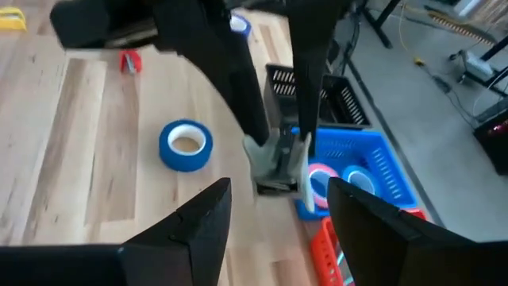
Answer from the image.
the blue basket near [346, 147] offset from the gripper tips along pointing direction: 10.0 in
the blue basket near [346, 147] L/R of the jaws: right
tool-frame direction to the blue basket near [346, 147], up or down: down
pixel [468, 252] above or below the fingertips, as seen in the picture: below
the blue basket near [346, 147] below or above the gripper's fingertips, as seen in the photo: above
